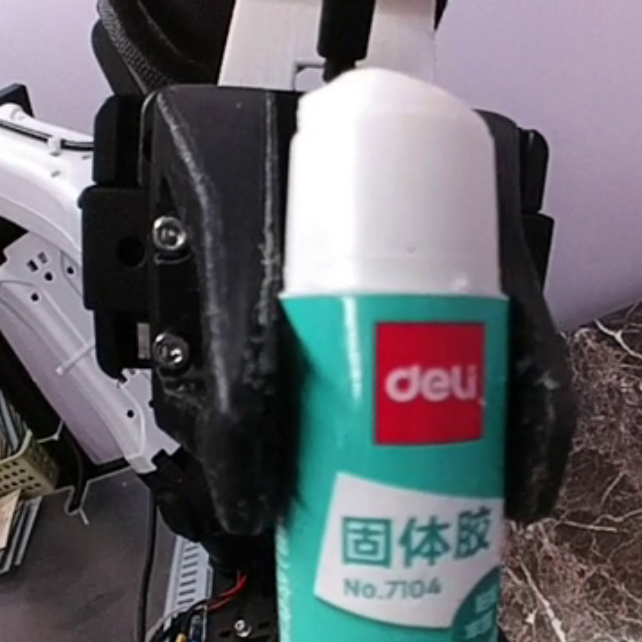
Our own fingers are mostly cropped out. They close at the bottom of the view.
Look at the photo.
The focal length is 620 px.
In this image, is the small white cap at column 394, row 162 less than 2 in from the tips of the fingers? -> no
